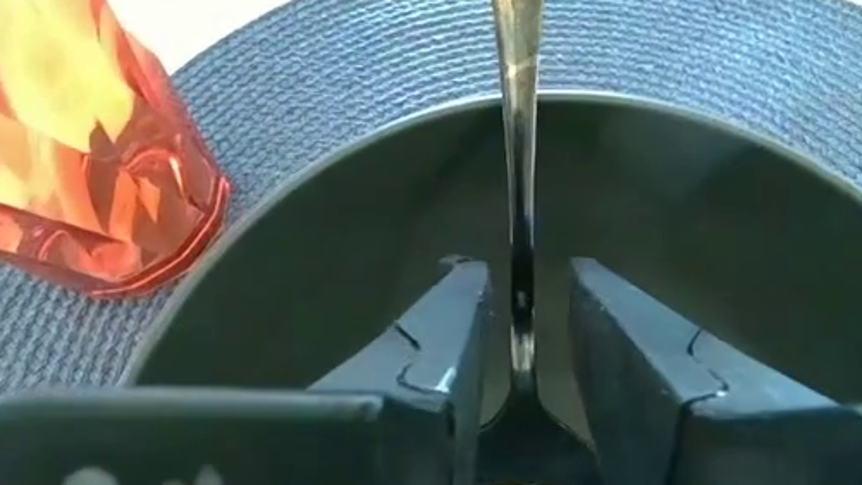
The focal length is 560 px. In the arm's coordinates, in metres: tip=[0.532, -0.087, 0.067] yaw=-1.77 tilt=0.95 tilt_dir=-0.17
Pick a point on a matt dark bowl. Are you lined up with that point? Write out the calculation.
Matt dark bowl: at (675, 198)
Where the gripper would land if it went straight down: (509, 374)
Gap right in the image ~ 0.035 m
Gap up in the image ~ 0.019 m
Image right, in the arm's axes = (cos(yaw), sin(yaw)) = (cos(-1.77), sin(-1.77)) = (-0.198, -0.980)
Image up, in the arm's axes = (-sin(yaw), cos(yaw)) = (0.980, -0.198)
Move = gap right * image right + gap up * image up = 0.035 * (-0.198, -0.980) + 0.019 * (0.980, -0.198) = (0.012, -0.038) m
Goal = tip + move = (0.532, -0.087) + (0.012, -0.038) = (0.544, -0.125) m
Distance to move = sqrt(0.012**2 + (-0.038)**2) = 0.040 m
Lined up (within 0.02 m)? 0.040 >= 0.02, so no
